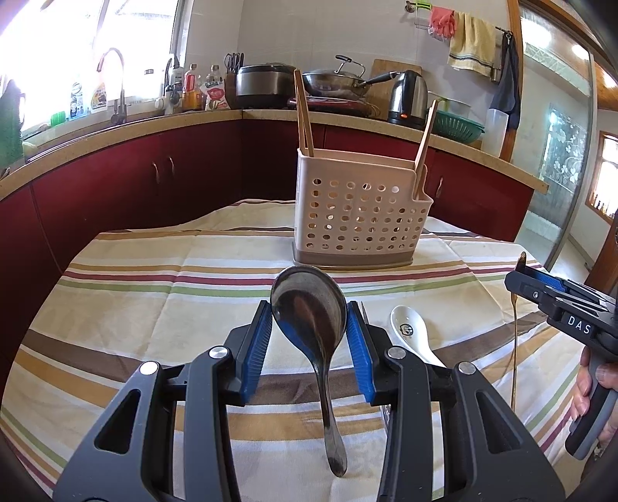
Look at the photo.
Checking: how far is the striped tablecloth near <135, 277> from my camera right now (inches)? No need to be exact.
10 inches
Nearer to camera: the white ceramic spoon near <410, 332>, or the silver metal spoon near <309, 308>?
The silver metal spoon
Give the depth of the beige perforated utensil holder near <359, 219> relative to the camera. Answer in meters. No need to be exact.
0.28 meters
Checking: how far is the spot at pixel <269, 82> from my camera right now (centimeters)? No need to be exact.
83 centimeters
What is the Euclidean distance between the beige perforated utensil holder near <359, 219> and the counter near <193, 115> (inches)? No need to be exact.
25 inches
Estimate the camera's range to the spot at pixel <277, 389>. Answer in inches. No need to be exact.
7 inches
